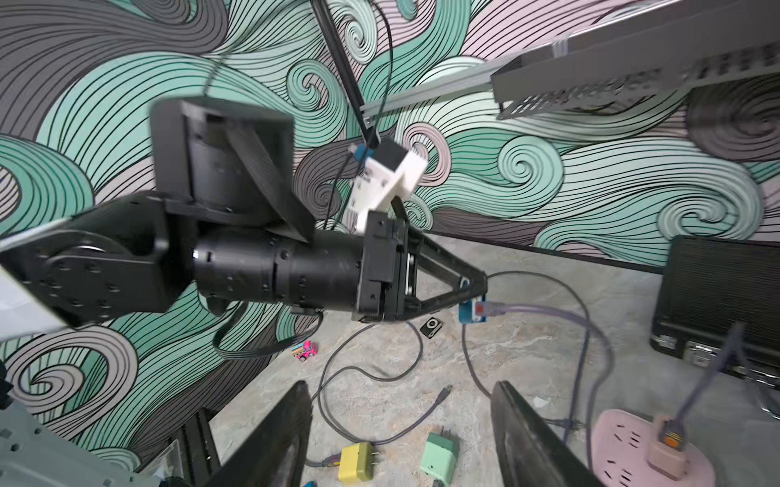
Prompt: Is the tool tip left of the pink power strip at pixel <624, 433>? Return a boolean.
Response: True

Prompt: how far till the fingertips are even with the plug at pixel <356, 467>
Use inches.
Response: Still 6in.

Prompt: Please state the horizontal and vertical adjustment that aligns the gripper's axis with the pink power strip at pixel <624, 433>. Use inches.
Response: You'd move 10in right and 10in down.

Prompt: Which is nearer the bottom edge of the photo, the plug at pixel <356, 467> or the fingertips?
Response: The plug at pixel <356, 467> is nearer the bottom of the photo than the fingertips.

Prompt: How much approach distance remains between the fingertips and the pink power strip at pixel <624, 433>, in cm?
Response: Around 13cm to go.

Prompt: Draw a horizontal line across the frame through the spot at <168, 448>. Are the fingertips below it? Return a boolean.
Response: False.

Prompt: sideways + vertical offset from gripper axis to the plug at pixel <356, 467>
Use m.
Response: Shift 0.06m left and 0.37m down.

